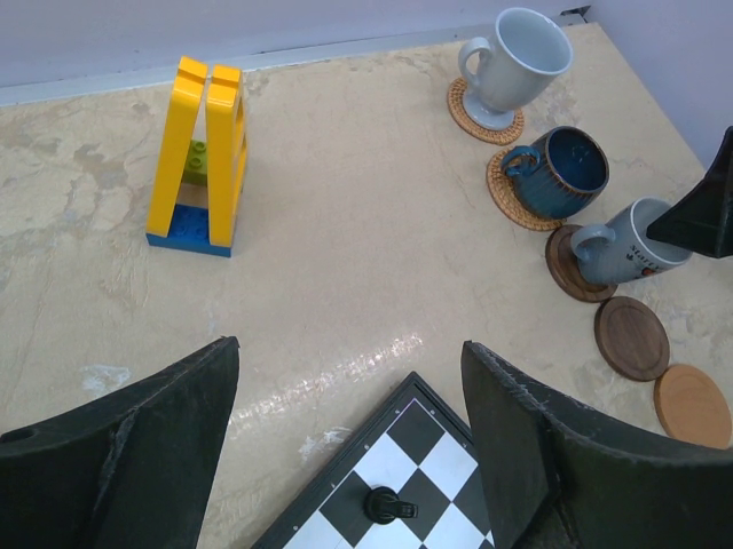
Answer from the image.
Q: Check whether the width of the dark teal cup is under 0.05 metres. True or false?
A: false
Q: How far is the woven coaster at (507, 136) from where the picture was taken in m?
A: approximately 0.514 metres
